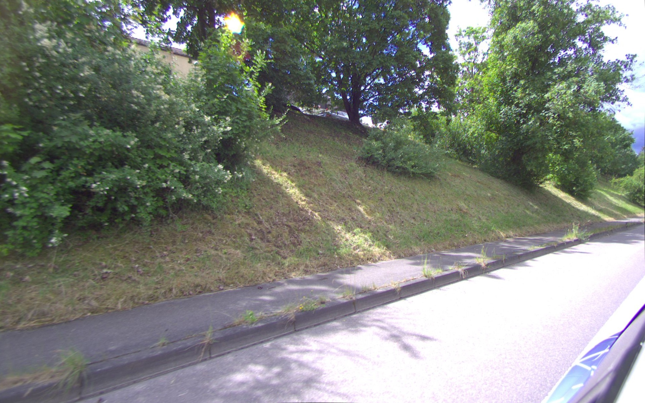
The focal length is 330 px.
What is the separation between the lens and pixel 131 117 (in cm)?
559

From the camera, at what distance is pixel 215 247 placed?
564 centimetres

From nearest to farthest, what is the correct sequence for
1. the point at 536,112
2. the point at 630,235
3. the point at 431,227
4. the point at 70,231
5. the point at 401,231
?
1. the point at 70,231
2. the point at 401,231
3. the point at 431,227
4. the point at 630,235
5. the point at 536,112

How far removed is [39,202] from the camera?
430 cm

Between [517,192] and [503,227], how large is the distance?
791cm

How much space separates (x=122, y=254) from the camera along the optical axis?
4.77 m

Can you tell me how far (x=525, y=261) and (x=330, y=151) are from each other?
7.56 metres

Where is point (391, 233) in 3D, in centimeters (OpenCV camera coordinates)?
(189, 90, 865)

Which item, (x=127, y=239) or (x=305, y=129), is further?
(x=305, y=129)

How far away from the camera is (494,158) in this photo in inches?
832

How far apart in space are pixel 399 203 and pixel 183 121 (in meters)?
6.74

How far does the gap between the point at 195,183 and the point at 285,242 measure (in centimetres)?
203

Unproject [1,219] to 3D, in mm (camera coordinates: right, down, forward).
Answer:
(-4091, 269, 4307)

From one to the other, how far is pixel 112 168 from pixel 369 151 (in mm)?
9160

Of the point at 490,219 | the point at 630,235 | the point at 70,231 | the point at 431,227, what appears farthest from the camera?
the point at 630,235

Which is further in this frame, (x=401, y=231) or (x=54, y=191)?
(x=401, y=231)

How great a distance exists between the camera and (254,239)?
633 centimetres

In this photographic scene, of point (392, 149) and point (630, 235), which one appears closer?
point (392, 149)

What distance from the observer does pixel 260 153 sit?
26.6ft

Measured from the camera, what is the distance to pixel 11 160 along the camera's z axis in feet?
14.7

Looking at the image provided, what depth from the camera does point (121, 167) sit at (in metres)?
5.00

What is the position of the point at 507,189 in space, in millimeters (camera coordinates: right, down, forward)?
(10492, -445, 18455)

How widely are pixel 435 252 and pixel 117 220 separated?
6822 mm
